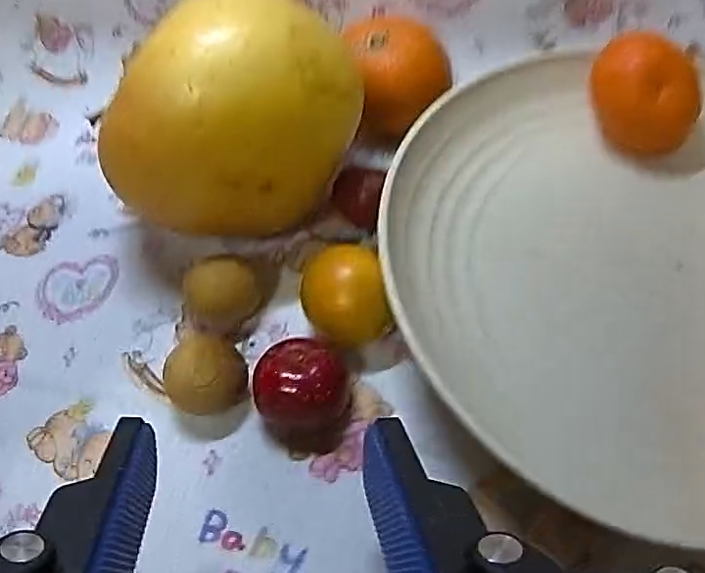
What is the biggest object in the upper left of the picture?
A large yellow fruit
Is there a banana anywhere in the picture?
No, there is no banana in the picture.
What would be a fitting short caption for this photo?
Assorted fruit beside a round dish
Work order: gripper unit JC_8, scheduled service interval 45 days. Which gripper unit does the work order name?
The work order names gripper unit JC_8.
Say the depth of the red fruit seen at (303, 389). In cm, please. Reply in plain English.
Its depth is about 15.5 cm.
How far off is the plate seen at (601, 304) from whoever took this picture (cm)? Reply in plain English.
17.6 cm from the camera.
